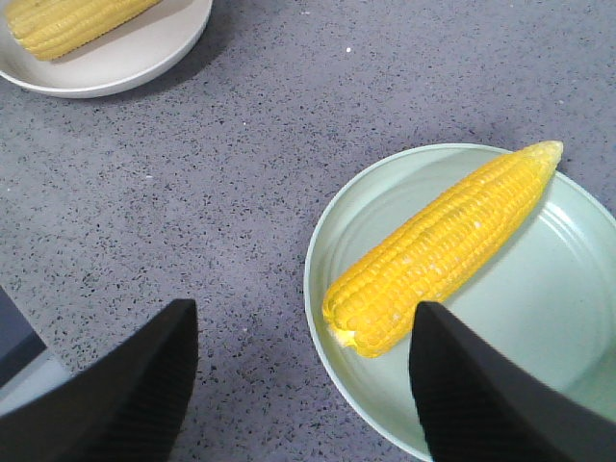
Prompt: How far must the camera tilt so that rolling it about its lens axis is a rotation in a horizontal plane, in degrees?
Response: 26

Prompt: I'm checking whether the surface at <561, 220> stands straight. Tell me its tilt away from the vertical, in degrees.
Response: 59

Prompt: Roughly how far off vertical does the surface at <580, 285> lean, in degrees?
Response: 85

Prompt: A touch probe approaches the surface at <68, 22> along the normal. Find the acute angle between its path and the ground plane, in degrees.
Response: 36

